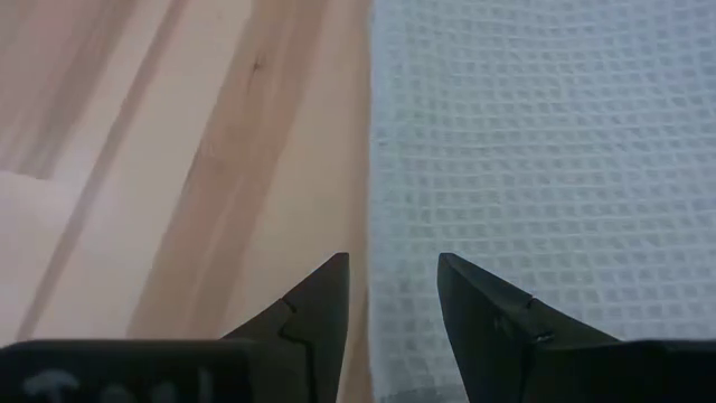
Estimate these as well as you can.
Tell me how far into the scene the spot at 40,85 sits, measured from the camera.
Around 177 mm.

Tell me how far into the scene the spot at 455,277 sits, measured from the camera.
Around 89 mm.

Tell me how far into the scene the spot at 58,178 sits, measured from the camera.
Around 163 mm.

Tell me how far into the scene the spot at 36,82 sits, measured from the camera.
Around 177 mm.

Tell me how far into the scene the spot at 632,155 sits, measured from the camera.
Around 160 mm.

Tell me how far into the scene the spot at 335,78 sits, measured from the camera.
Around 176 mm.

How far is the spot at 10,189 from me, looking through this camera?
Estimated at 162 mm.

